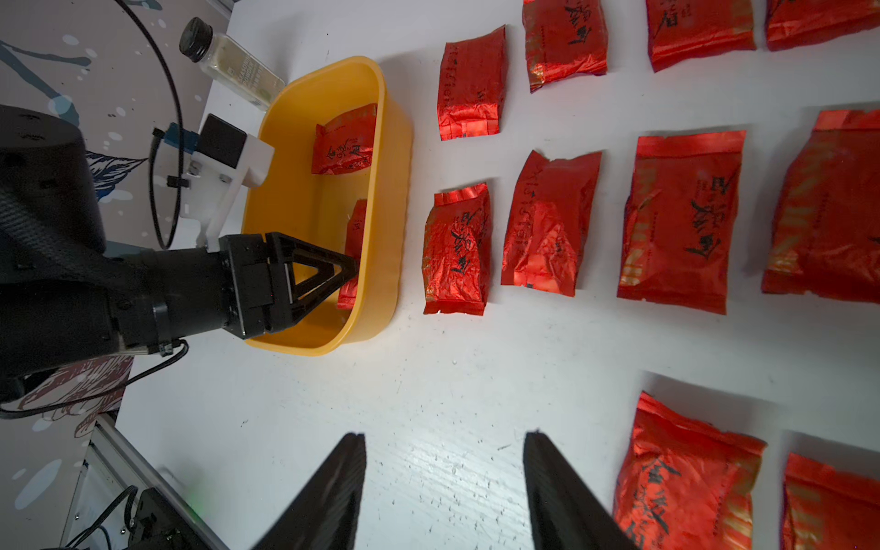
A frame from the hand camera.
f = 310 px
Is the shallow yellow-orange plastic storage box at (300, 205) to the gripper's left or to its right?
left
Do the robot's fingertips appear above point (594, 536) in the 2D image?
yes
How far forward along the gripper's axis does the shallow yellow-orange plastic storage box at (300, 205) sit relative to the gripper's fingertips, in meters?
0.270
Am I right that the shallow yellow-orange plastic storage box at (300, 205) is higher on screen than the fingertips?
yes
